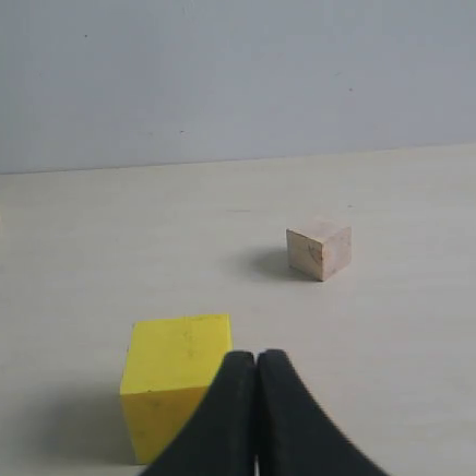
(1) Which way, left or right, should the yellow cube @ (x=177, y=354) be dragged across the image to reach the smaller pale wood cube @ (x=318, y=245)?
Solution: right
(2) Is the width of the smaller pale wood cube @ (x=318, y=245) greater than 10 cm?
Solution: No
(3) Tell me whether the yellow cube @ (x=177, y=354) needs to go down or up in the image to reach the smaller pale wood cube @ (x=318, y=245).
Solution: up
